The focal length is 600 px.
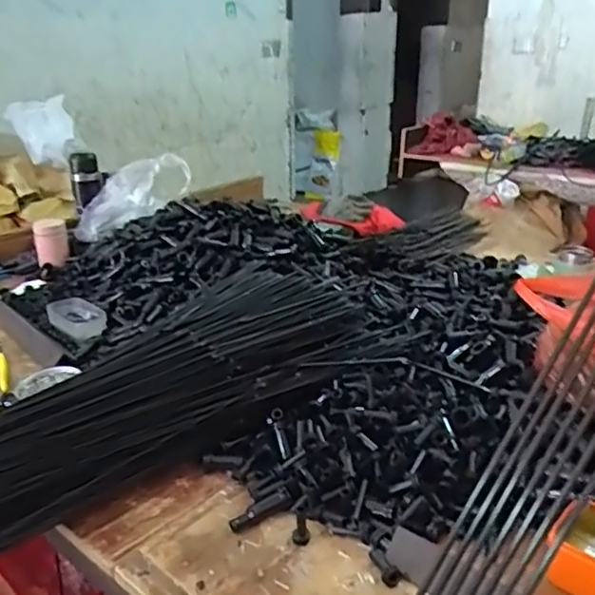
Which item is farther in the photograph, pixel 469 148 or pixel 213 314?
pixel 469 148

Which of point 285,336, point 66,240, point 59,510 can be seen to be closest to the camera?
point 59,510

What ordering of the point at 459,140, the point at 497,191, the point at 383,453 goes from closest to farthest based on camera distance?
the point at 383,453
the point at 497,191
the point at 459,140

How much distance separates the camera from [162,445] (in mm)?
657

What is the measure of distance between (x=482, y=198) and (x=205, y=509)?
6.542ft

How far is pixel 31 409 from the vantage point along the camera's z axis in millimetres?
641

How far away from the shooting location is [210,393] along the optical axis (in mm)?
702

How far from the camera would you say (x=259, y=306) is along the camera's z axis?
83.6cm

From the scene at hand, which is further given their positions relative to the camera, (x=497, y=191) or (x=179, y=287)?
(x=497, y=191)

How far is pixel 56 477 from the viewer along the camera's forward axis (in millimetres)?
598

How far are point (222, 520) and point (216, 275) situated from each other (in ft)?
1.58

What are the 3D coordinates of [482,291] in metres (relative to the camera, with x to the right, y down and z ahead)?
(0.309, -0.010, 1.006)

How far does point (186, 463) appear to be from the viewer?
2.207 ft

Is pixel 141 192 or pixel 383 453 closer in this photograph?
pixel 383 453

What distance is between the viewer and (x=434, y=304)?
971mm

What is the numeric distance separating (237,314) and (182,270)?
0.895ft

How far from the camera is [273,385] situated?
0.72 m

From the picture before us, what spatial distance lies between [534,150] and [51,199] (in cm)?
192.9

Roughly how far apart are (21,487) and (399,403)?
1.350 ft

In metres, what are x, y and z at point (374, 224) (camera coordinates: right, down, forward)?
(0.184, -0.173, 1.429)

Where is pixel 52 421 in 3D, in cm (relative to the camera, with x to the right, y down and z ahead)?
(-25.9, 13.1, 63.6)

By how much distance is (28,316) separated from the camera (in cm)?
107.2

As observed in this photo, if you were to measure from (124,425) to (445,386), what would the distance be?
0.39 meters
